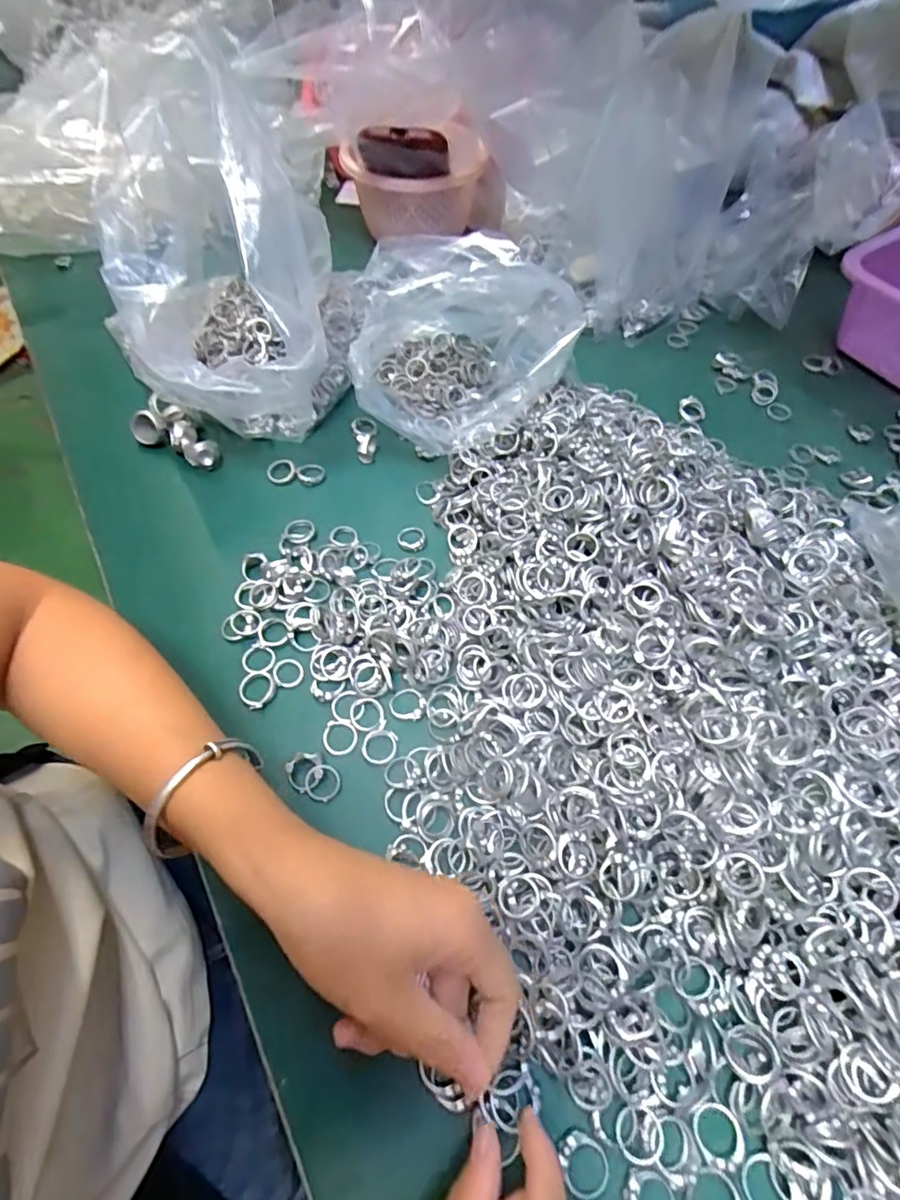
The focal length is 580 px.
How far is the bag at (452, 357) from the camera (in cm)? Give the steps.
Edge pixels: (356, 330), (584, 328)
Actual size ≈ 18.2 cm
Size in the image = √((584 − 356)² + (330 − 328)²) = 228 px
Depth = focal length × actual size ÷ size in the image = 580 × 18.2 ÷ 228 = 46.3 cm
